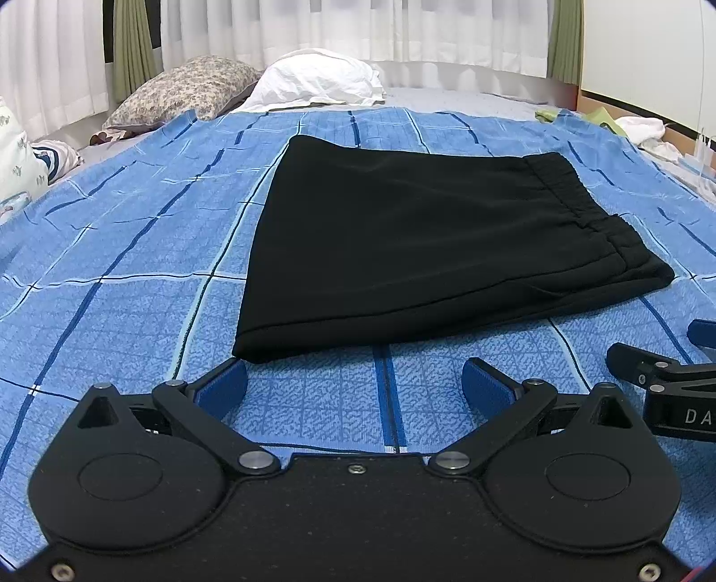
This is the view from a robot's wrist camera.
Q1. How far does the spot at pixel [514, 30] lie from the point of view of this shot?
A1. 1149 mm

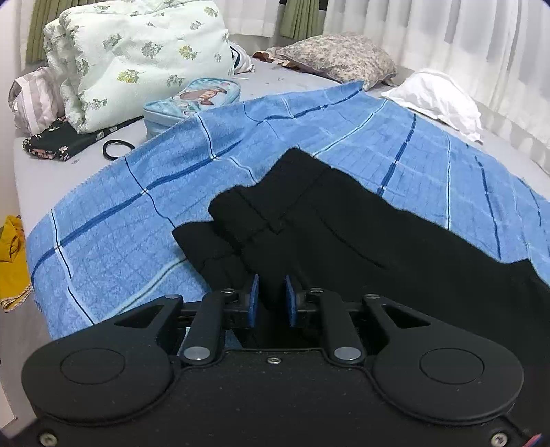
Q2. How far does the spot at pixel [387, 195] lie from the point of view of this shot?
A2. 306 mm

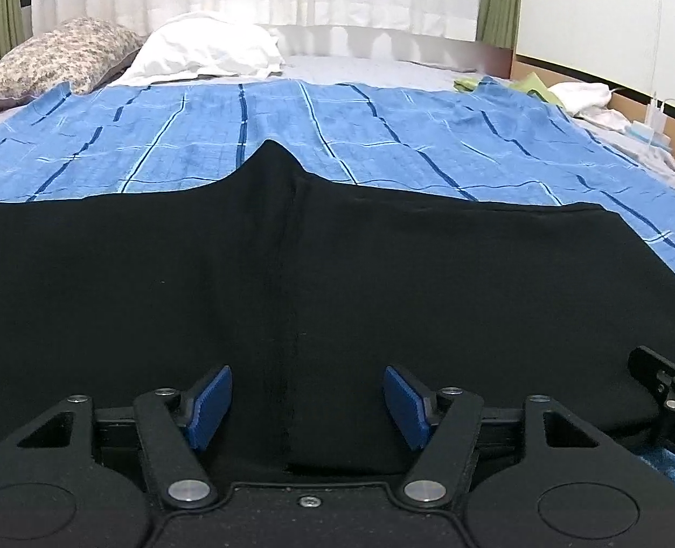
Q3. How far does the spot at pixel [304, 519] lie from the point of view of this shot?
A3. 53 mm

